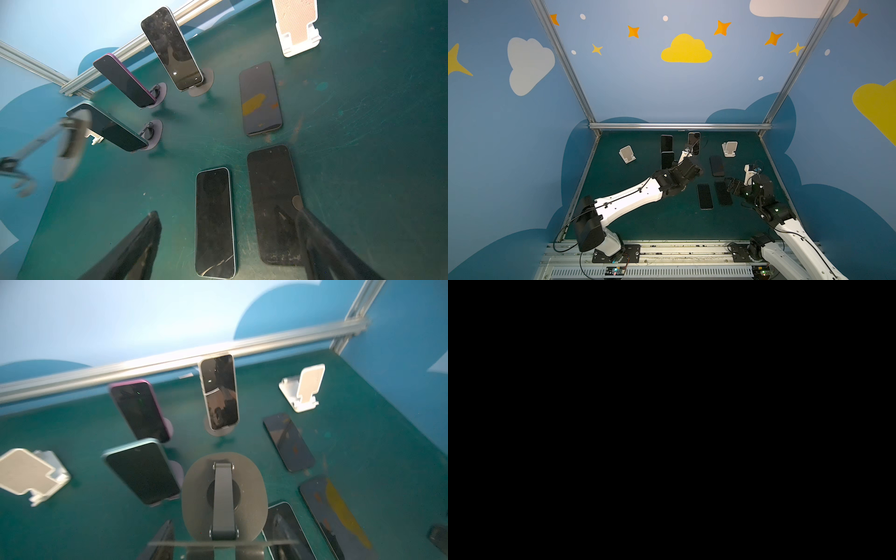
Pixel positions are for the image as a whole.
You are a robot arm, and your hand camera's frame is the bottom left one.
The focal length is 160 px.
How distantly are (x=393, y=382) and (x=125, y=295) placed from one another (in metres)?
0.729

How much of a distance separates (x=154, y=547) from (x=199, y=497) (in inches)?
2.75

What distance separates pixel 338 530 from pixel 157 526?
1.124 ft

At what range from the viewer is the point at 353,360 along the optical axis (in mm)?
549

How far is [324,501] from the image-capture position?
0.317m

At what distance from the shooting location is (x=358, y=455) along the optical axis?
1.214 ft

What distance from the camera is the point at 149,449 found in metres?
0.212

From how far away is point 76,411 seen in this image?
1.454ft

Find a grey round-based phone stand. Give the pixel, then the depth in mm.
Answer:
(224,496), 115 mm

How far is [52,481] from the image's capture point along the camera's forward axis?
1.072ft

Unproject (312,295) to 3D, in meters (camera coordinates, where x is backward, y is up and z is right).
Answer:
(-0.437, 0.361, 0.253)

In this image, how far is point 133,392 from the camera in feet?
0.897

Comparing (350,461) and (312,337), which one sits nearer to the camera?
(350,461)

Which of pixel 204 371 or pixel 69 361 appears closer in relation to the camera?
pixel 204 371

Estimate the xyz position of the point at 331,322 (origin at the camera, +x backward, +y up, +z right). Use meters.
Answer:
(-0.511, 0.342, 0.359)

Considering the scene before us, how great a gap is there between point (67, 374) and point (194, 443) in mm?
353

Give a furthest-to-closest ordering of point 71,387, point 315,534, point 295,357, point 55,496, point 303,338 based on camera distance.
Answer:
point 295,357 > point 303,338 > point 71,387 > point 55,496 > point 315,534

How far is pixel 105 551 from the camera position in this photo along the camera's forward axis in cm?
28.3
